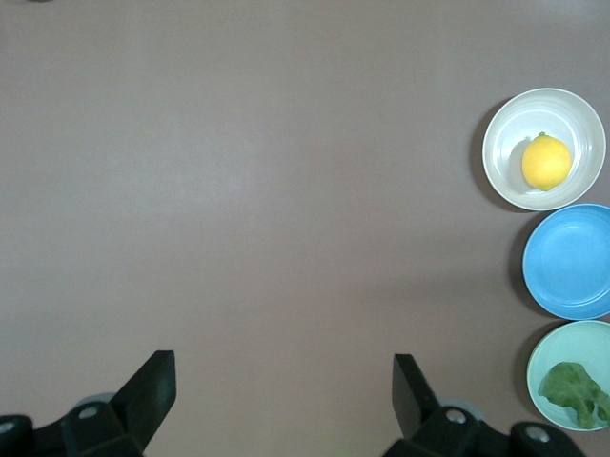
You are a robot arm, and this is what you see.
What distance is the point at column 407, row 49 from the camera at, in millimeters? Roughly is fine. Write numbers in words.

Six hundred fifteen millimetres.

Looking at this photo, what's the depth of the point at column 378, row 179, in millimeters? Roughly is fine. Write numbers in words.

Six hundred thirty-six millimetres.

Checking: how far is the point at column 399, row 25 from my camera right now, in millimeters? Roughly is fine. Write numbers in words.

Six hundred twelve millimetres.

